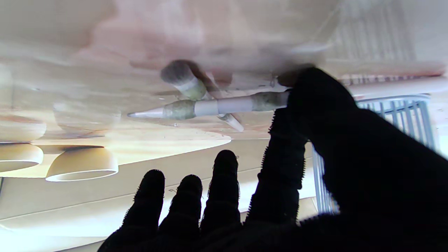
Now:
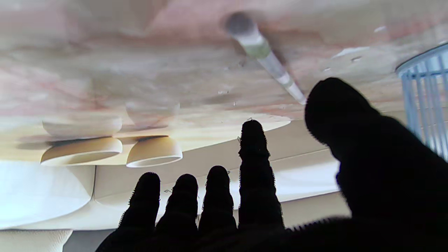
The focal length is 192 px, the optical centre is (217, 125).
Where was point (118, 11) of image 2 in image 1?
[31, 43]
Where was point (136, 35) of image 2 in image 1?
[57, 64]
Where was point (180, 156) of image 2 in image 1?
[115, 170]
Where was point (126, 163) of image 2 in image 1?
[46, 177]
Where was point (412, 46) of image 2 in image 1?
hidden
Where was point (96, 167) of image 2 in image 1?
[2, 180]
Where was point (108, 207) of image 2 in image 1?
[16, 230]
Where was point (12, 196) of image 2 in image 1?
out of view
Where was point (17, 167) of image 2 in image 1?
out of view
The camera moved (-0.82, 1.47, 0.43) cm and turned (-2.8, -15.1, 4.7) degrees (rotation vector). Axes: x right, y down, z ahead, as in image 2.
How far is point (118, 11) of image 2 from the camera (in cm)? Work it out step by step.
Match in image 1: (31, 43)
Lens distortion: small
With the camera's turn undone = (31, 43) rotated by (2.8, 15.1, -4.7) degrees = (103, 59)
Disparity in y = 59 − 11 = 48 px
Pixels from centre = 59 − 125 = -66 px
Depth = (focal length × move down − pixels from centre × move ahead) / disparity = (192 × 1.47 − (-66) × 0.43) / 48 = (282.24 − (-28.38)) / 48 = 310.62 / 48 = 6.5 cm
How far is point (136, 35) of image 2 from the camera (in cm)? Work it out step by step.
Match in image 1: (57, 64)
Lens distortion: small
With the camera's turn undone = (57, 64) rotated by (2.8, 15.1, -4.7) degrees = (123, 74)
Disparity in y = 74 − 35 = 39 px
Pixels from centre = 74 − 125 = -51 px
Depth = (focal length × move down − pixels from centre × move ahead) / disparity = (192 × 1.47 − (-51) × 0.43) / 39 = (282.24 − (-21.93)) / 39 = 304.17 / 39 = 7.8 cm
